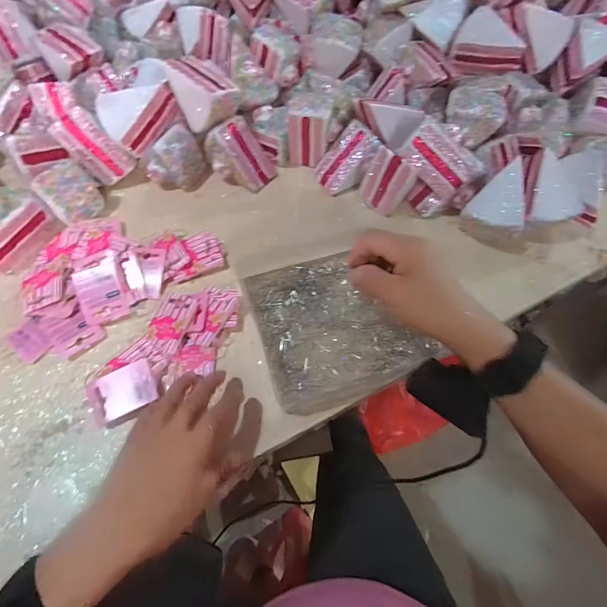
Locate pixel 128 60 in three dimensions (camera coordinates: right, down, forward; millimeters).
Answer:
(-271, -376, 557)

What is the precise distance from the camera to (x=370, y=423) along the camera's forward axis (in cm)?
105.7

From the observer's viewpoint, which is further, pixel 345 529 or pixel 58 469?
pixel 345 529

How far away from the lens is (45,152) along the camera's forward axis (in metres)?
0.47

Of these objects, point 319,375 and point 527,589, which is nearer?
point 319,375

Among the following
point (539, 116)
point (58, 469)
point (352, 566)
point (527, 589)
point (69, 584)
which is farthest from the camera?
point (527, 589)

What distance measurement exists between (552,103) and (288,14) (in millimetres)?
401

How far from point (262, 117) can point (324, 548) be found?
0.68 m

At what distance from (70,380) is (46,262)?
15.4 cm

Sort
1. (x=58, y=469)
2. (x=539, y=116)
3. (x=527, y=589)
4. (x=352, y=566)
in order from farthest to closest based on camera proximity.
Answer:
(x=527, y=589) > (x=352, y=566) > (x=539, y=116) > (x=58, y=469)

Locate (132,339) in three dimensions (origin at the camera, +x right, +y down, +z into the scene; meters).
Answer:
(-0.188, 0.040, 0.395)

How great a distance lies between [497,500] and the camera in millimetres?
1082

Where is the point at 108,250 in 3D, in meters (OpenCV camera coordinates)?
(-0.232, -0.063, 0.427)

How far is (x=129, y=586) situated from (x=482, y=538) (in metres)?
1.07

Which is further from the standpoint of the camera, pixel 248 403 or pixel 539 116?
pixel 539 116

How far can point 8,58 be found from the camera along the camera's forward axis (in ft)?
1.64

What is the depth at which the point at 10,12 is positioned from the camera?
497 millimetres

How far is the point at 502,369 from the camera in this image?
270mm

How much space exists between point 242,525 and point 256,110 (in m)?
1.03

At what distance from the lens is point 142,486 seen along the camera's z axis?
26.5 cm

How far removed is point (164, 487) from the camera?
0.870 feet

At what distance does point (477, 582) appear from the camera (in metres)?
1.08

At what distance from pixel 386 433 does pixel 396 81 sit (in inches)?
34.49
